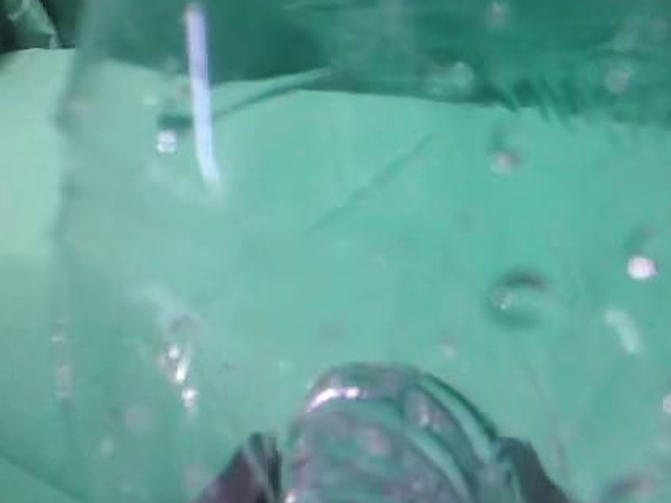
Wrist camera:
Query: From where the camera stands, is the surface at <21, 278> or the surface at <7, 475> closer?
Result: The surface at <7, 475>
Query: From where the camera stands, is the surface at <662, 478> or the surface at <40, 468> closer?
Result: The surface at <662, 478>
Query: From where the camera stands, is the surface at <39, 475> or the surface at <667, 5> closer?
Result: The surface at <39, 475>
Query: How far is the surface at <34, 465> from me, looking through this camera, in millimeters?
Result: 291 mm
